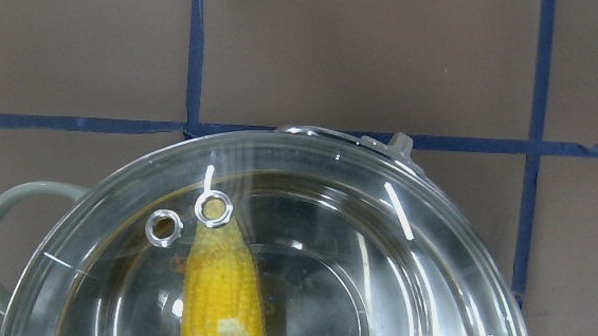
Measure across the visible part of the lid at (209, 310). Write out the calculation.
True span ≈ 23.0 cm
Edges: (7, 311), (517, 310)
Span in pixels = √((517 - 7)² + (311 - 310)²) = 510 px
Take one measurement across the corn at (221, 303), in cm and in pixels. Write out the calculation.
True span ≈ 4.2 cm
Edges: (183, 303), (259, 303)
Span in pixels = 259 - 183 = 76 px
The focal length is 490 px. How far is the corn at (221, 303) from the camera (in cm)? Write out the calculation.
Distance from the camera = focal length × true span / span in pixels = 490 × 4.2 / 76 = 27.1 cm
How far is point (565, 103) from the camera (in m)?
0.34
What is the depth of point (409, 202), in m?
0.22
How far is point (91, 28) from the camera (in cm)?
34.2
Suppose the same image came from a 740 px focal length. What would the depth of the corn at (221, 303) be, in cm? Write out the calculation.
Distance from the camera = focal length × true span / span in pixels = 740 × 4.2 / 76 = 40.9 cm
